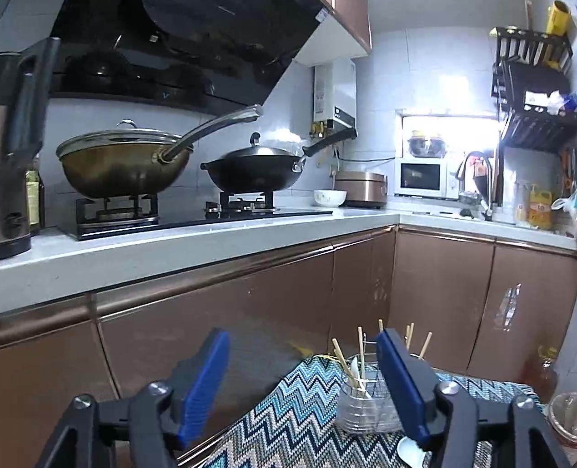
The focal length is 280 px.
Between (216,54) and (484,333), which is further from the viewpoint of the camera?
(484,333)

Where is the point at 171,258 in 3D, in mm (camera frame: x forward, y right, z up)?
(336, -151, -29)

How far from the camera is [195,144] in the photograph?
0.986 metres

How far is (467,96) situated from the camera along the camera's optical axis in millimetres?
1350

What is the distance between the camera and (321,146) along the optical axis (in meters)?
0.769

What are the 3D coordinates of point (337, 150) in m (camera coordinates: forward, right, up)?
(1.827, 0.327, 0.574)

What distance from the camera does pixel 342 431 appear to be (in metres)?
0.393

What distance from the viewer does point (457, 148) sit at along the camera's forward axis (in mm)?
1462

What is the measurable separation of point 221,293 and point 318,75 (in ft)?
5.000

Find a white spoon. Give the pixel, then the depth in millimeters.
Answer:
(410,450), 313 millimeters

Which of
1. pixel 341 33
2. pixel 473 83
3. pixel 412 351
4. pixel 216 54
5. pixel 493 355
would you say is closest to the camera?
pixel 216 54

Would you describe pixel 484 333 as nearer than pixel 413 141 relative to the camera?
Yes

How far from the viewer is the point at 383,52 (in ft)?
5.351

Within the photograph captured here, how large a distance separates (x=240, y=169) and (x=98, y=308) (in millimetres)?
582

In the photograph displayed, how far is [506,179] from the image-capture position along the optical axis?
1260 mm

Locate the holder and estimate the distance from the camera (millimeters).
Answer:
(365, 403), 370 millimeters

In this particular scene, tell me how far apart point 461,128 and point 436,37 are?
2.340 feet

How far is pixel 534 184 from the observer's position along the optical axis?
1131 millimetres

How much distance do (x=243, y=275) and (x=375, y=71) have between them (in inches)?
73.83
